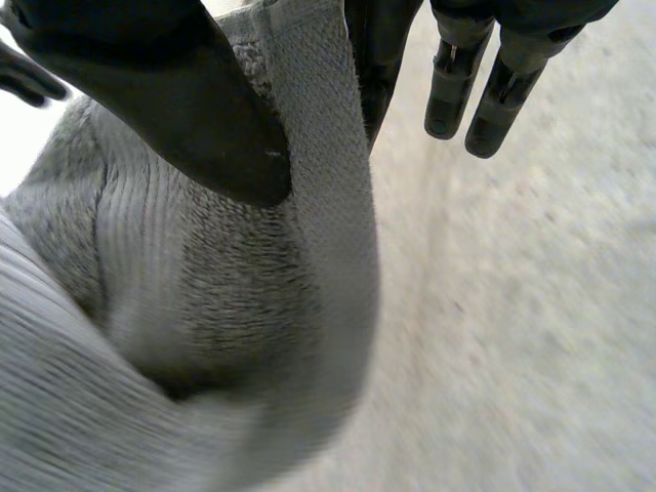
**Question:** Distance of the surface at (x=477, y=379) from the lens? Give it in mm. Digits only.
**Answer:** 576

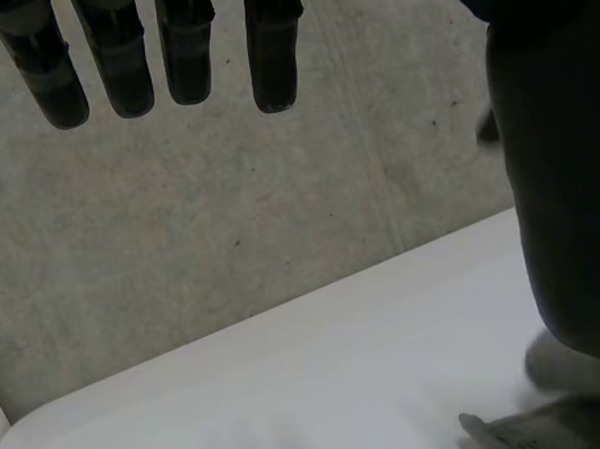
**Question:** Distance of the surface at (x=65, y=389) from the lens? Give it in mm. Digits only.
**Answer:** 652

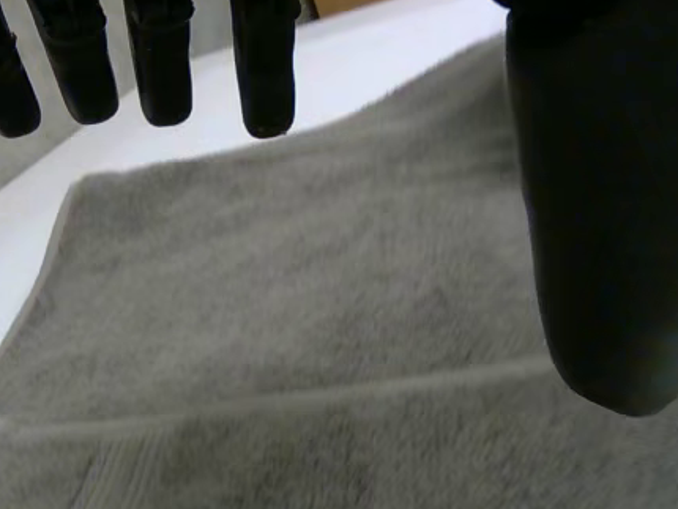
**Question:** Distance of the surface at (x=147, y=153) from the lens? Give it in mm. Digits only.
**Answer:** 602

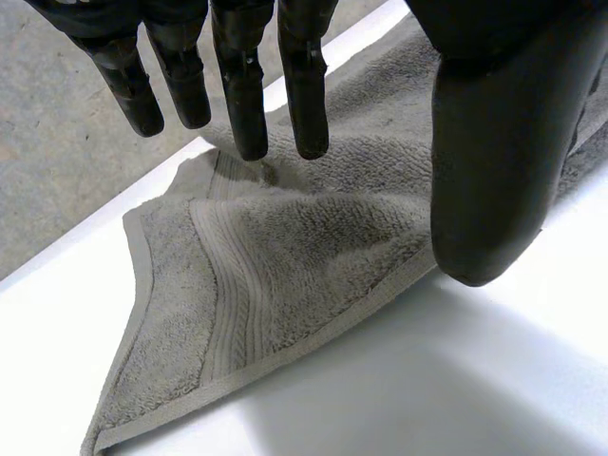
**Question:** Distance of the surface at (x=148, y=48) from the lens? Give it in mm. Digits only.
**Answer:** 610

